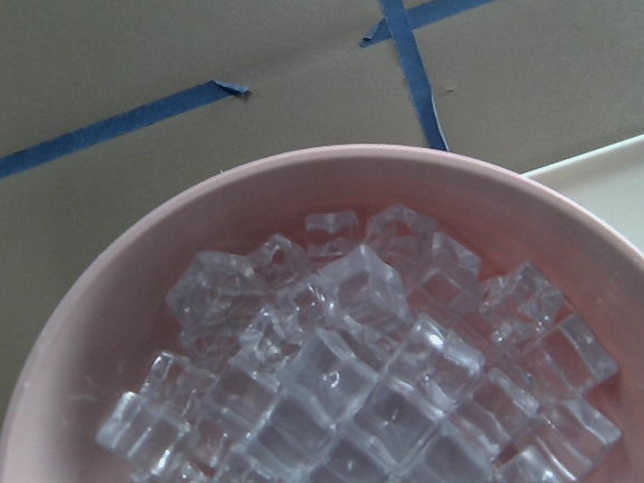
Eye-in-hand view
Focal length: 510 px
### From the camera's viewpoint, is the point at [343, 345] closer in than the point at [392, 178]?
no

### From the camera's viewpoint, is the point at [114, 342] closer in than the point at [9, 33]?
yes

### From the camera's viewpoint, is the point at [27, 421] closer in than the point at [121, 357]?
yes

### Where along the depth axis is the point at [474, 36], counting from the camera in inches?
9.2

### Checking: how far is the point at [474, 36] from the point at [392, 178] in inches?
5.0

